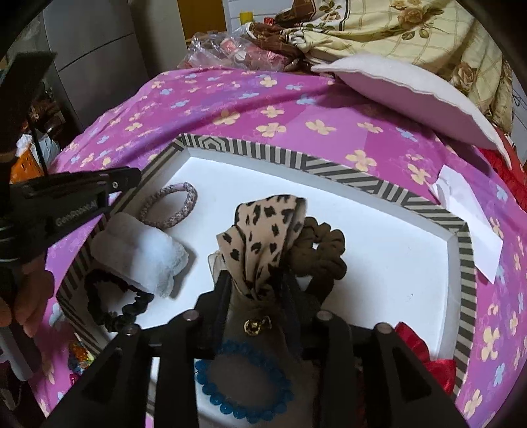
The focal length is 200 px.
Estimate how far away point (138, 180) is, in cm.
16.3
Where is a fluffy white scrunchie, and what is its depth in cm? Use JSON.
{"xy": [148, 260], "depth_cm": 12.3}
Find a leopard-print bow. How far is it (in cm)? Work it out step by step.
Position in the image: (263, 237)
Edge pixels: (234, 286), (277, 194)
Size in pixels = √((277 - 234)² + (286 - 194)²) = 102 px
Actual size ≈ 6.2 cm
Depth = focal length × actual size / size in pixels = 200 × 6.2 / 102 = 12.2 cm
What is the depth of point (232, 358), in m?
0.114
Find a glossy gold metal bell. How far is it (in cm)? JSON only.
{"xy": [252, 326], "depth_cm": 11.8}
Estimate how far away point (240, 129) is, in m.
0.266
